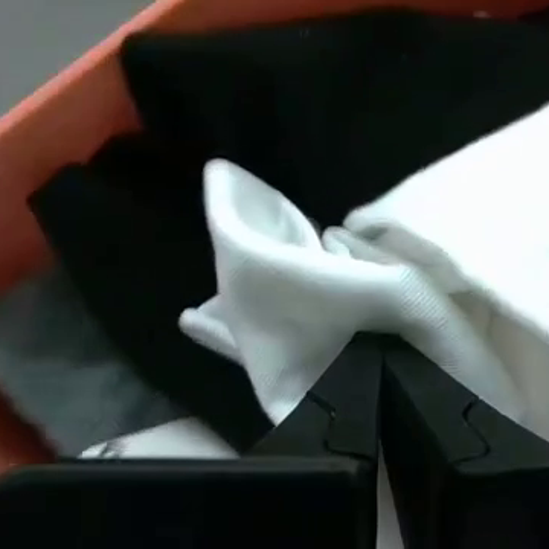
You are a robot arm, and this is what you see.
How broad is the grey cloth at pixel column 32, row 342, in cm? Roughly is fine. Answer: 2 centimetres.
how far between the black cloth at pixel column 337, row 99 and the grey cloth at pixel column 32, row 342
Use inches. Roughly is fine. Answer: 3 inches.
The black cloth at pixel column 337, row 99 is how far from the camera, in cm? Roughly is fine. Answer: 10 centimetres.
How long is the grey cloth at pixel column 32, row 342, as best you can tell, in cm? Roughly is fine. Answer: 4 centimetres.
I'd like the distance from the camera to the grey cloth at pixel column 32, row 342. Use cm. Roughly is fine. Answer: 10 centimetres.
